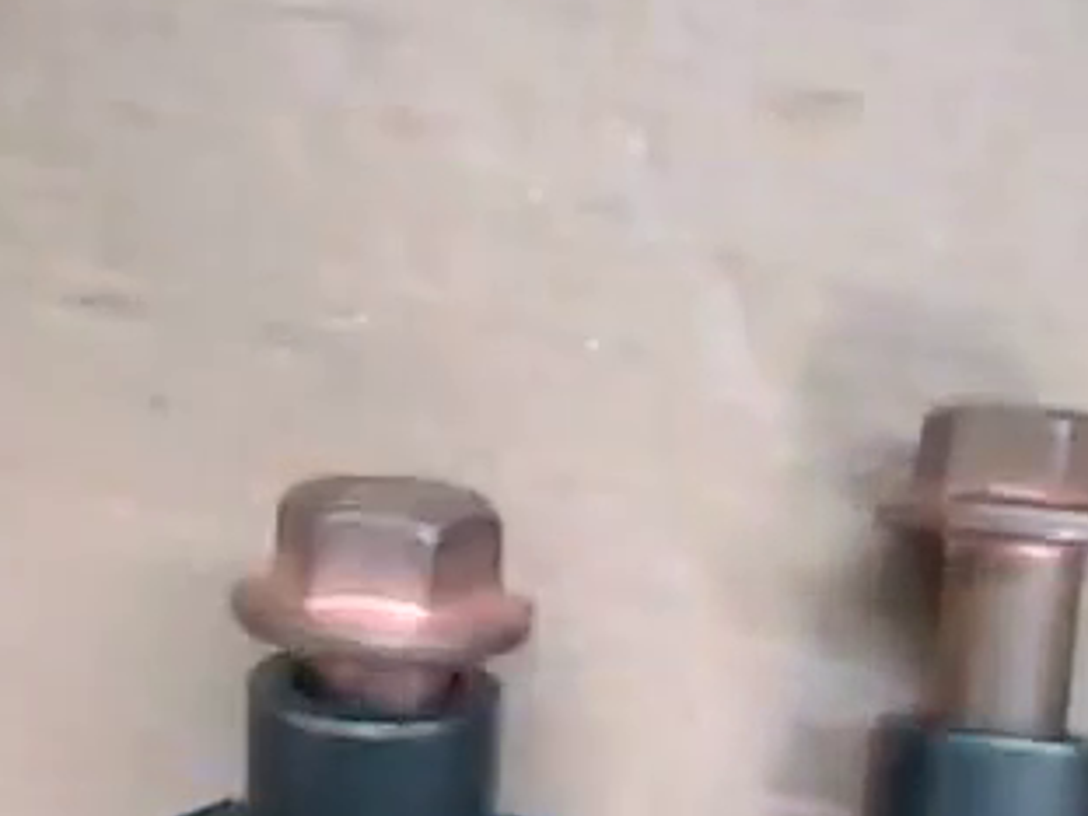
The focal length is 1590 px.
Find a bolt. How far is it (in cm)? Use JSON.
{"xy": [1023, 488], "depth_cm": 11.9}
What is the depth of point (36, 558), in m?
0.145
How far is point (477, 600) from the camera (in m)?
0.110
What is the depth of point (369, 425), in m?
0.141
